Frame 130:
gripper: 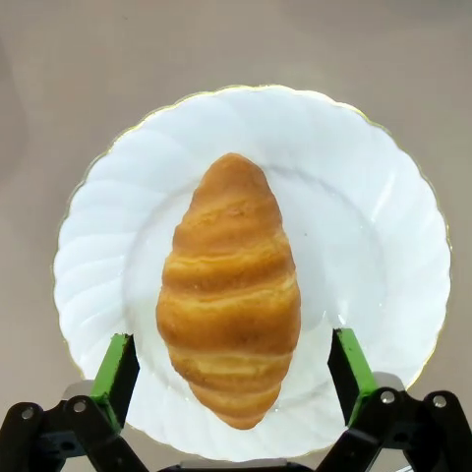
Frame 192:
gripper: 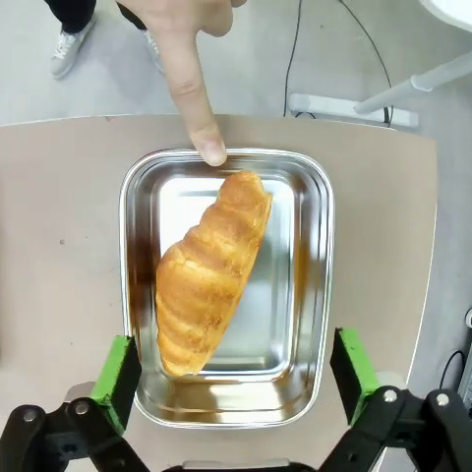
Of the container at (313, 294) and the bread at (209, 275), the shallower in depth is the bread.
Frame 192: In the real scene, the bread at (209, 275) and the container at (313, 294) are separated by 3in, point to point.
